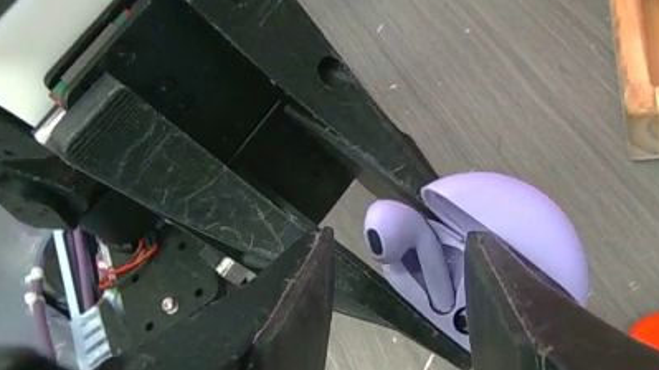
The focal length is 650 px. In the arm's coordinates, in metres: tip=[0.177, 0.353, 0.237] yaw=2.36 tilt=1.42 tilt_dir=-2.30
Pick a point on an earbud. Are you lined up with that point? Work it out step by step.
Earbud: pixel (395, 228)
Where the gripper would land if lowered vertically: (412, 260)
Gap right in the image ≈ -0.002 m
Gap up in the image ≈ 0.006 m
Image right, in the arm's axes = (cos(yaw), sin(yaw)) = (cos(2.36), sin(2.36)) = (-0.710, 0.704)
Image up, in the arm's axes = (-sin(yaw), cos(yaw)) = (-0.704, -0.710)
Move = gap right × image right + gap up × image up = -0.002 × (-0.710, 0.704) + 0.006 × (-0.704, -0.710) = (-0.003, -0.006) m
Target = tip + move = (0.177, 0.353) + (-0.003, -0.006) = (0.174, 0.347) m
Distance to move = √((-0.003)² + (-0.006)²) = 0.007 m
Lined up (within 0.02 m)? 0.007 < 0.02, so yes
